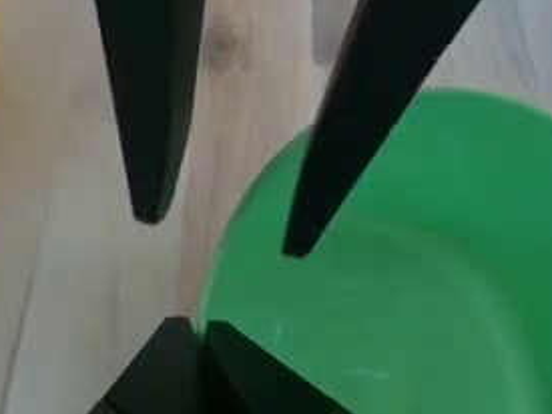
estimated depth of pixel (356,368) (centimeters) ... 16.1
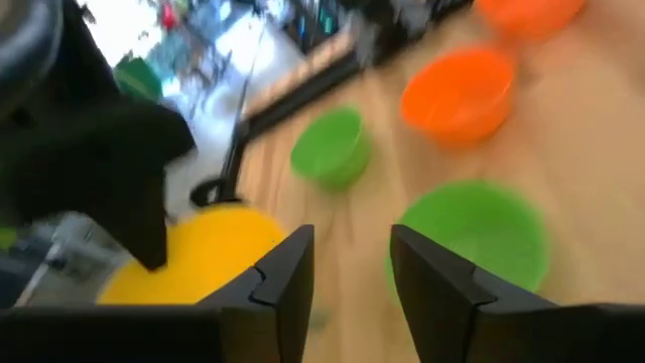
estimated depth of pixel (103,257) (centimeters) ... 317.0
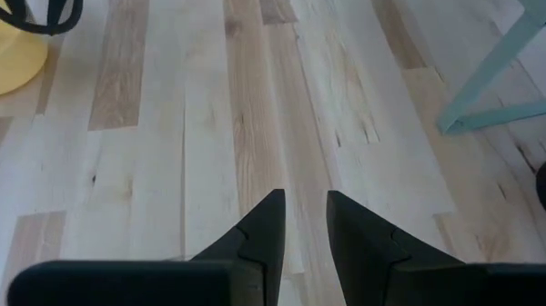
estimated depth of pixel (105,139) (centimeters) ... 27.3
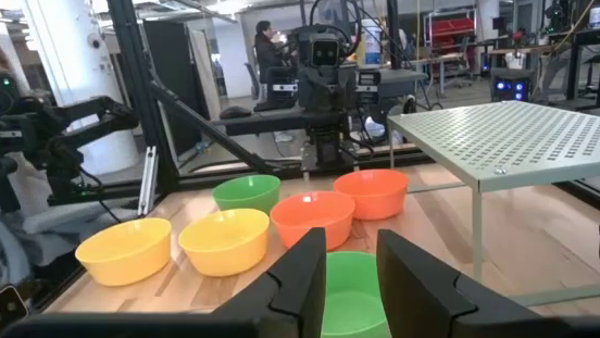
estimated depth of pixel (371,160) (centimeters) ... 76.4
